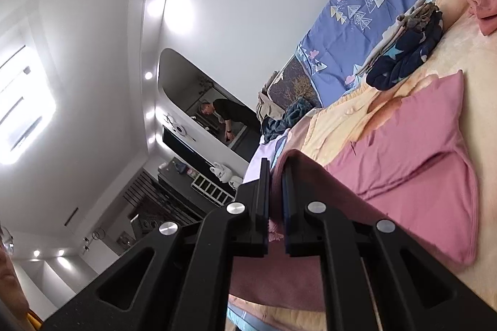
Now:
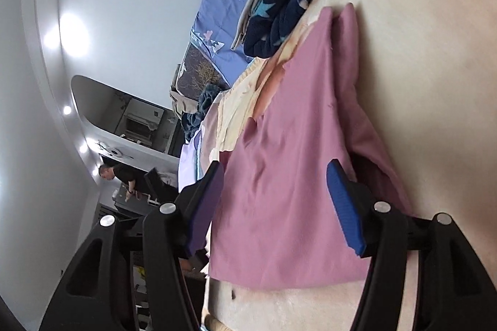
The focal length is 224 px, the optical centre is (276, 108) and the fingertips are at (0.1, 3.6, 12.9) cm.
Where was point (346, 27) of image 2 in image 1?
[457, 87]
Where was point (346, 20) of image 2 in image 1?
[457, 81]
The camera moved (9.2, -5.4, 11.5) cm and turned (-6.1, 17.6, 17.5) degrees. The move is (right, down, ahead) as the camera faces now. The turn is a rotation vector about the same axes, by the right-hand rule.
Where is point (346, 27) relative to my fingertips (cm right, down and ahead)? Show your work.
Match in image 1: (457, 87)
Lens distortion: too large to triangulate
Estimated depth ≈ 20.0 cm
Right of the camera ≈ 6.8 cm
Down from the camera ≈ -7.8 cm
From the fingertips = (right, down, depth) - fingertips = (6.8, -7.8, 20.0) - (0.1, 3.6, 12.9) = (6.7, -11.4, 7.1) cm
Between the fingers? no
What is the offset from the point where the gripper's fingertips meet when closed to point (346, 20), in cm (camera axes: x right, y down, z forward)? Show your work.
Match in image 1: (457, 81)
Lens distortion: too large to triangulate
Estimated depth ≈ 20.5 cm
Right of the camera ≈ 7.0 cm
Down from the camera ≈ -8.9 cm
From the fingertips = (right, down, depth) - fingertips = (7.0, -8.9, 20.5) - (0.1, 3.6, 12.9) = (6.9, -12.5, 7.6) cm
Between the fingers? no
